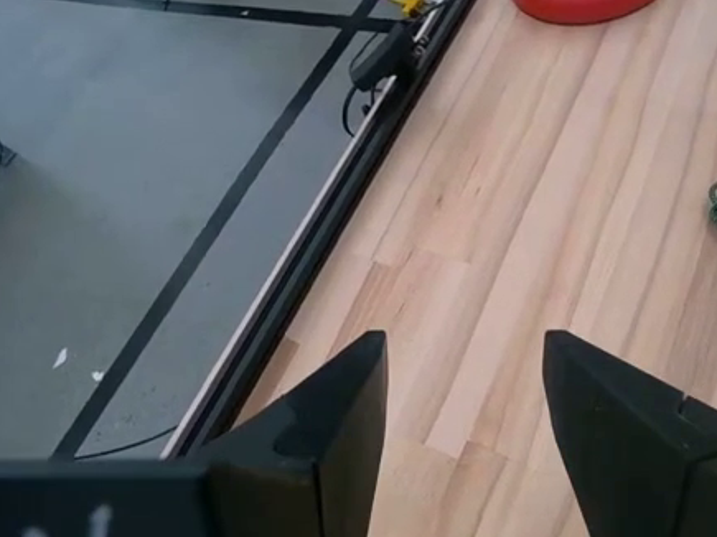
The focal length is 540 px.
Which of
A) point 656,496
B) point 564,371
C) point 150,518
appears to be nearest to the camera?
point 150,518

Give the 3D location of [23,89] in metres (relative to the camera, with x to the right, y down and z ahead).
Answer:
(-1.537, -0.829, 2.643)

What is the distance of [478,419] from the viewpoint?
31.9 cm

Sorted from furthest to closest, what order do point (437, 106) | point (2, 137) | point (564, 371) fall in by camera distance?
point (2, 137) → point (437, 106) → point (564, 371)

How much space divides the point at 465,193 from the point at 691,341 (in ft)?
0.613

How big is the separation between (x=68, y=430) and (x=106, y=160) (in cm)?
104.6

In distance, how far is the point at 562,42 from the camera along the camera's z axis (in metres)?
0.439

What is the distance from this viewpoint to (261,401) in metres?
0.383

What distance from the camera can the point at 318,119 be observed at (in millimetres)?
1835

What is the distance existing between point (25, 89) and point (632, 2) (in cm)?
289.3

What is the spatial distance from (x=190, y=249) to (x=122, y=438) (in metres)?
0.584

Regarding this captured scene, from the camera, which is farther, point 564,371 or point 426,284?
point 426,284

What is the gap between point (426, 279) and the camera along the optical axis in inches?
14.92

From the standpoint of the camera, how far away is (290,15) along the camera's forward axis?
2.199 metres

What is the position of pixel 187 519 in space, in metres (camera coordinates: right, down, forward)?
(-0.012, 0.017, 0.038)

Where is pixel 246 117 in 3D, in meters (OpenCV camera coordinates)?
(-0.397, -0.544, 1.977)

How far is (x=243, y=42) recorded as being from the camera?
222.2 cm

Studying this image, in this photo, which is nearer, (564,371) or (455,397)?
(564,371)

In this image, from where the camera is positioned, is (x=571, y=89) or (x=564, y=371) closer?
(x=564, y=371)

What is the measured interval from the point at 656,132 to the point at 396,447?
0.287 m

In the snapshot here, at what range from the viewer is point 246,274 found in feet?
5.315

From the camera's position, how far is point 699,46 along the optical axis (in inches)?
15.16

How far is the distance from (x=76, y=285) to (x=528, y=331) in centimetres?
184.8
